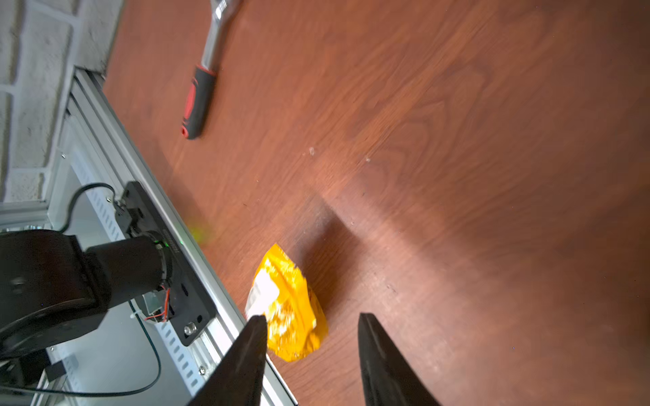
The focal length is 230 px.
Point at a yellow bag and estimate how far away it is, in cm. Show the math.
Pixel: (281, 296)
Edges: (256, 272), (315, 349)
Size in pixels = √((315 − 256)² + (349 − 272)²) = 97 px
Physical size ≈ 5.7 cm
Depth = focal length × physical size / size in pixels = 230 × 5.7 / 97 = 13.5 cm
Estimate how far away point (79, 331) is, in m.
0.196
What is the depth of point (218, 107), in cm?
21.7
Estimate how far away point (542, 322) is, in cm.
12.7
